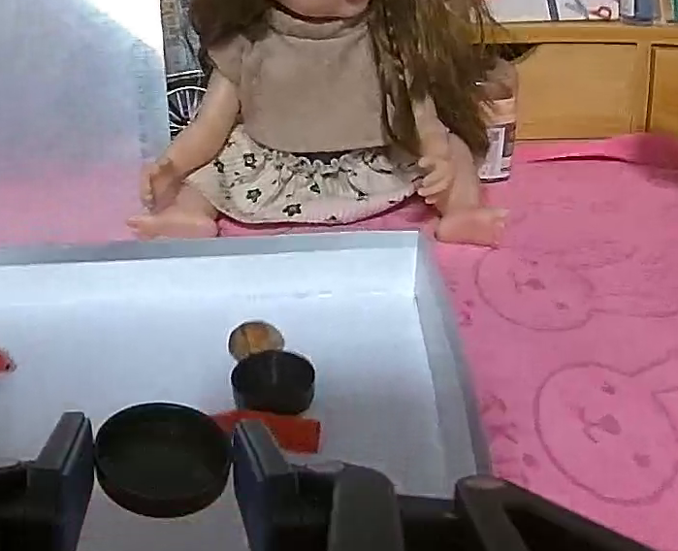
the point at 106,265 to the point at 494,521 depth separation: 10 in
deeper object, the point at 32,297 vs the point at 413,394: The point at 32,297
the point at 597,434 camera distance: 11 in
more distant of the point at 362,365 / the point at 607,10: The point at 607,10
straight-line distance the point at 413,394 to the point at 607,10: 13 in
